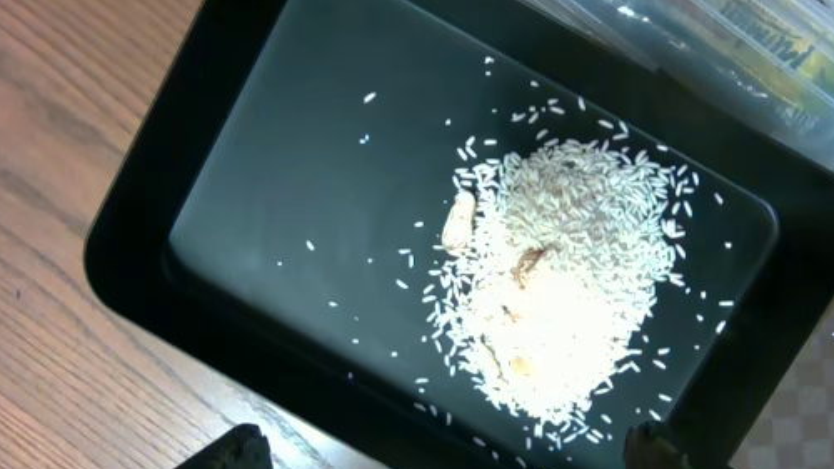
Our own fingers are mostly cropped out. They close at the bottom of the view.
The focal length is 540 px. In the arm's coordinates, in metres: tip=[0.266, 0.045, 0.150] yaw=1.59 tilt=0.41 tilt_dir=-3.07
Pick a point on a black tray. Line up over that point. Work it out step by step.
Black tray: pixel (229, 291)
Going straight down, the gripper lands at: (449, 316)
Error right in the image ≈ -0.105 m
Error up in the image ≈ 0.010 m
Image right, in the arm's axes = (cos(yaw), sin(yaw)) = (cos(1.59), sin(1.59)) = (-0.019, 1.000)
Image up, in the arm's axes = (-sin(yaw), cos(yaw)) = (-1.000, -0.019)
Move = error right · image right + error up · image up = -0.105 · (-0.019, 1.000) + 0.010 · (-1.000, -0.019) = (-0.008, -0.105) m
Target = tip + move = (0.266, 0.045) + (-0.008, -0.105) = (0.258, -0.060) m
Distance to move = √((-0.008)² + (-0.105)²) = 0.105 m
Lined up before the move (within 0.02 m)? 0.105 ≥ 0.02, so no
